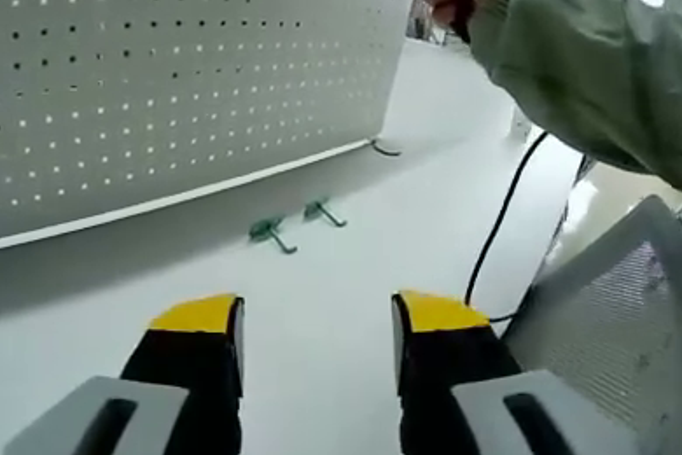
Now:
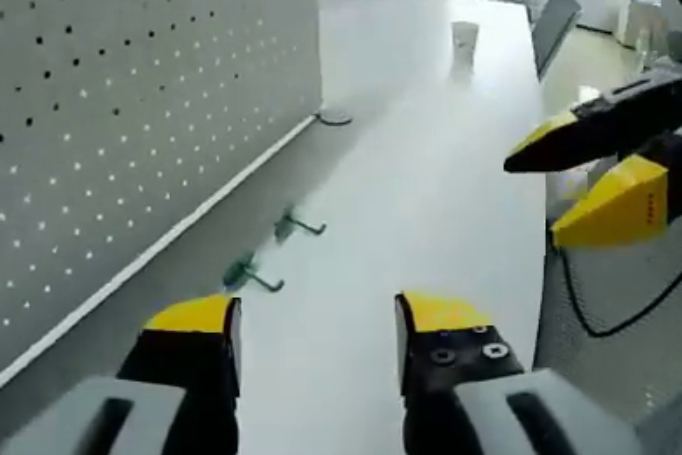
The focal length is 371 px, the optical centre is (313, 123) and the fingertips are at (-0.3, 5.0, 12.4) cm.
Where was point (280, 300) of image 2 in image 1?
[292, 262]
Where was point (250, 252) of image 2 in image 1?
[279, 218]
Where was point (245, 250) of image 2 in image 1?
[276, 215]
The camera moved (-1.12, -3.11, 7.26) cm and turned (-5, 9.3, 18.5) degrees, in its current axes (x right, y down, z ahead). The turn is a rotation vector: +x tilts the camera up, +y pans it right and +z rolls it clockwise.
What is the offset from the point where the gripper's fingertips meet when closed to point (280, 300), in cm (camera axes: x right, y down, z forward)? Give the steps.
Match in image 1: (292, 262)
Lens distortion: too large to triangulate
Estimated depth: about 28.5 cm
Right of the camera: about -2.8 cm
Down from the camera: about 14.8 cm
From the fingertips = (right, down, depth) - fingertips = (-2.8, 14.8, 28.5) - (-0.3, 5.0, 12.4) = (-2.5, 9.8, 16.1) cm
If I closed now, would that point be between the fingertips? no
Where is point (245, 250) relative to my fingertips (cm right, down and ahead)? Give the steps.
Match in image 1: (276, 215)
Lens distortion: too large to triangulate
Estimated depth: about 33.8 cm
Right of the camera: about -6.5 cm
Down from the camera: about 12.2 cm
From the fingertips = (right, down, depth) - fingertips = (-6.5, 12.2, 33.8) - (-0.3, 5.0, 12.4) = (-6.2, 7.2, 21.4) cm
If I closed now, would that point be between the fingertips? no
